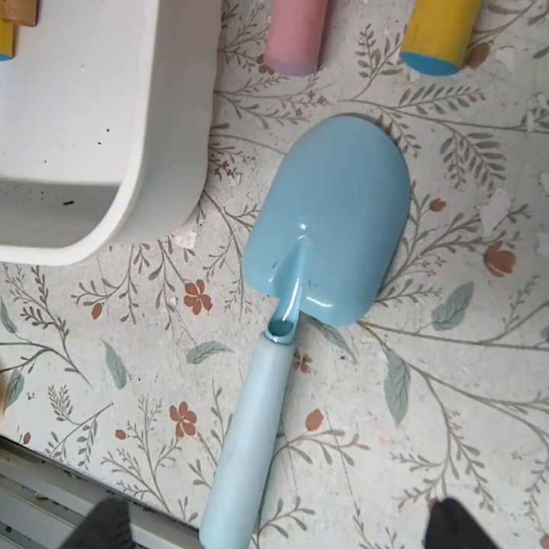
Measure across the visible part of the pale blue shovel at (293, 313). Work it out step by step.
Physical size ≈ 19.7 cm
Edge pixels: (200, 534), (373, 124)
Size in pixels = √((373 - 200)² + (534 - 124)²) = 445 px
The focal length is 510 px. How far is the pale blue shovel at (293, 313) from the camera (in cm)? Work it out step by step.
Depth = focal length · physical size / size in pixels = 510 · 19.7 / 445 = 22.6 cm
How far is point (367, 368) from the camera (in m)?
0.232
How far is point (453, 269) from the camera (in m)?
0.216
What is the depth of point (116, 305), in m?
0.309
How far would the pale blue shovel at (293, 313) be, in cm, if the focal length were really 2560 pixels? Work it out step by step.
Depth = focal length · physical size / size in pixels = 2560 · 19.7 / 445 = 113.3 cm
